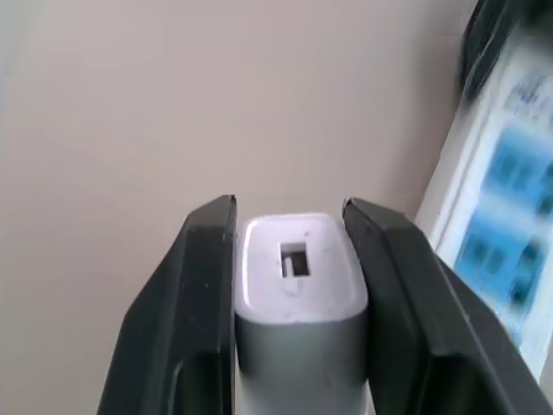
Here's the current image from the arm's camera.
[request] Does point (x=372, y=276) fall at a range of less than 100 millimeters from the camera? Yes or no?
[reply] yes
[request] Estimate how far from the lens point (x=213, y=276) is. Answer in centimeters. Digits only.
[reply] 7.0
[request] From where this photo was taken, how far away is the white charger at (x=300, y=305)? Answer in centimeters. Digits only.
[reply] 7.6
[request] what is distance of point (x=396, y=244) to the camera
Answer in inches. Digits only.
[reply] 3.0
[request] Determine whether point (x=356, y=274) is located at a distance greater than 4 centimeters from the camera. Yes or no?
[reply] yes
